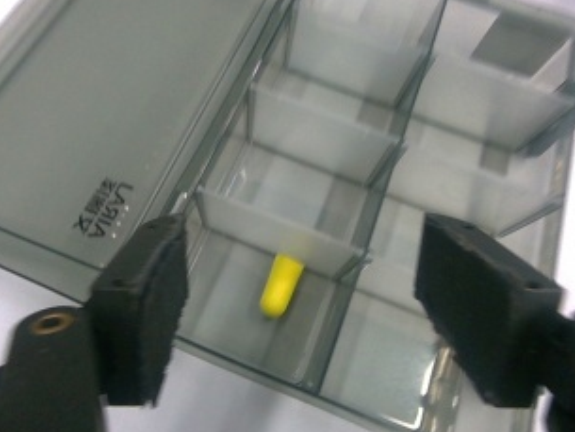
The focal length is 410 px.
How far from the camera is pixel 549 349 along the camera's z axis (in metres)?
0.071

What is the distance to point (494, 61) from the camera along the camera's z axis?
0.224 meters

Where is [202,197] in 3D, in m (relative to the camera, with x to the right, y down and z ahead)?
(-0.031, -0.007, 0.150)

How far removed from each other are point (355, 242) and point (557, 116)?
0.103 meters

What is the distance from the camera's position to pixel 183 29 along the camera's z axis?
0.725 feet

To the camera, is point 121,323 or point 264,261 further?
point 264,261

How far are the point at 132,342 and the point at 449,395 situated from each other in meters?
0.146

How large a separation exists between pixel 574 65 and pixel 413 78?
2.81 inches

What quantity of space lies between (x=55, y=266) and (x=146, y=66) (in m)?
0.111

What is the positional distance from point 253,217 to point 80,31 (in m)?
0.156

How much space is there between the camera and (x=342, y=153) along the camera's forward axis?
7.13 inches

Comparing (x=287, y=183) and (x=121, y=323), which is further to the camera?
(x=287, y=183)

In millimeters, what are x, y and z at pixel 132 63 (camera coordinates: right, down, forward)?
(-81, -80, 211)

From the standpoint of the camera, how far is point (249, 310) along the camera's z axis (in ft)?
0.565

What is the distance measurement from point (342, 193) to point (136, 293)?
0.459 ft

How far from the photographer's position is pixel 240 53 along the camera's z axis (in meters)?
0.219

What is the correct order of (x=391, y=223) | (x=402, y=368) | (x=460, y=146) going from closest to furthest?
(x=402, y=368) < (x=391, y=223) < (x=460, y=146)

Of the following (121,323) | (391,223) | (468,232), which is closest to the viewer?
(121,323)

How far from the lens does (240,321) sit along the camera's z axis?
170mm

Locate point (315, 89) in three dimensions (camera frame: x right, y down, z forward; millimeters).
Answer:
(15, -67, 217)

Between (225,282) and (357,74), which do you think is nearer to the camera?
(225,282)

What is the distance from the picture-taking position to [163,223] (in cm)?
9.4

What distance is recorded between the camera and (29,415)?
47 mm
